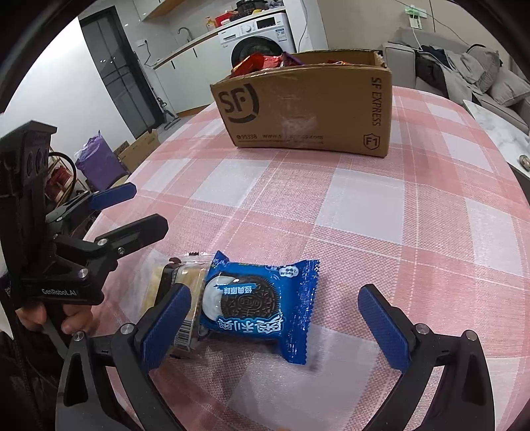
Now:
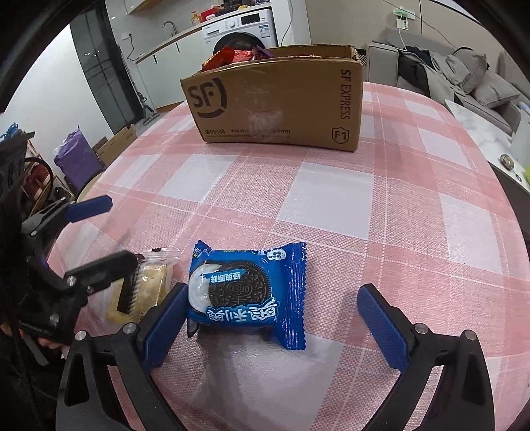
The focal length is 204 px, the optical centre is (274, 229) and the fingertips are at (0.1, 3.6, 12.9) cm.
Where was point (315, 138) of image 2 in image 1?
[347, 144]
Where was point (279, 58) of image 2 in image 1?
[311, 65]
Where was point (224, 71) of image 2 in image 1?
[256, 77]
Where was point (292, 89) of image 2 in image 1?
[324, 96]
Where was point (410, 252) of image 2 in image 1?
[440, 256]
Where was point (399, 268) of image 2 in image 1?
[431, 271]
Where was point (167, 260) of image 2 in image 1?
[206, 264]
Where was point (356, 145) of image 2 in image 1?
[387, 151]
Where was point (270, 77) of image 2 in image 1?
[302, 83]
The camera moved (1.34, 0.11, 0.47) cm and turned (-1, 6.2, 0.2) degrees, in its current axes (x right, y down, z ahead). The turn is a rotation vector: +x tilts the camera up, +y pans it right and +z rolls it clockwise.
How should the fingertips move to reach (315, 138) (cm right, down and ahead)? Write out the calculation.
Match in image 1: (347, 144)
Lens distortion: too large to triangulate
Estimated depth ~ 19.4 cm
Right of the camera ~ 4.3 cm
Down from the camera ~ -9.5 cm
From the fingertips = (right, down, depth) - fingertips = (4.3, -9.5, 19.4) - (0.1, 3.6, 12.9) = (4.2, -13.1, 6.5) cm
Between the fingers? no
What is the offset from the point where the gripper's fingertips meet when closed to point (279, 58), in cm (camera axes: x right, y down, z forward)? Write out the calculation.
Match in image 1: (311, 65)
Lens distortion: too large to triangulate
Estimated depth ~ 13.2 cm
Right of the camera ~ 0.4 cm
Down from the camera ~ -15.0 cm
From the fingertips = (right, down, depth) - fingertips = (0.4, -15.0, 13.2) - (0.1, 3.6, 12.9) = (0.3, -18.6, 0.3) cm
Between the fingers? no
